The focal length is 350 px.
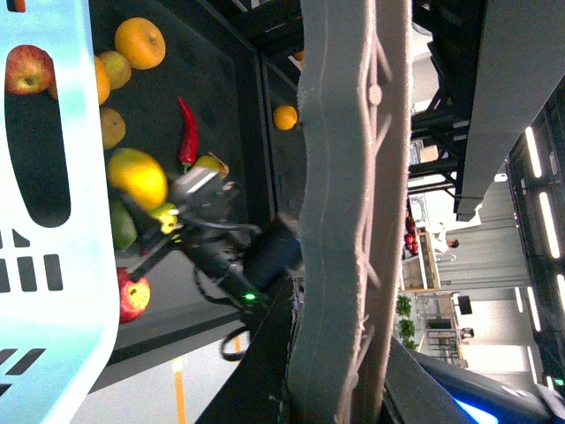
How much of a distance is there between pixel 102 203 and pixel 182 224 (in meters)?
0.131

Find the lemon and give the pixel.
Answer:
(136, 176)

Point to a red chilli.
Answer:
(190, 136)

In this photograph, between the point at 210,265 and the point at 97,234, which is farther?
the point at 210,265

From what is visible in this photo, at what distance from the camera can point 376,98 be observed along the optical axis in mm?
60

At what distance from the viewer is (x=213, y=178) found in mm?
369

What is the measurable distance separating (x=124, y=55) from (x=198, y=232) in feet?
1.374

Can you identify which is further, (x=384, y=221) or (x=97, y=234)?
(x=97, y=234)

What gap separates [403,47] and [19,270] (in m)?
0.263

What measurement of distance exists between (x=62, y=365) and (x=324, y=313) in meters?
0.208

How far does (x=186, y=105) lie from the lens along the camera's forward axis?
759 millimetres

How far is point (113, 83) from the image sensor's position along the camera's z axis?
560mm

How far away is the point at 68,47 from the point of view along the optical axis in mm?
204

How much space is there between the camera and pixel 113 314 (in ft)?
0.762

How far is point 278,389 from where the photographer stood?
0.198 feet

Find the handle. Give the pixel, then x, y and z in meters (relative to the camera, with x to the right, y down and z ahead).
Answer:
(78, 132), at (-0.125, -0.051, 0.215)

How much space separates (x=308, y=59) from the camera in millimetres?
64

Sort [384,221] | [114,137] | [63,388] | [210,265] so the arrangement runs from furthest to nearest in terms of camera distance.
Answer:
[114,137]
[210,265]
[63,388]
[384,221]

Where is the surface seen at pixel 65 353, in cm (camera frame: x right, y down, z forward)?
(-13.1, 8.4, 21.2)

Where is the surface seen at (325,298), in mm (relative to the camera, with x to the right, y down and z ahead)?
(8, 14, 61)
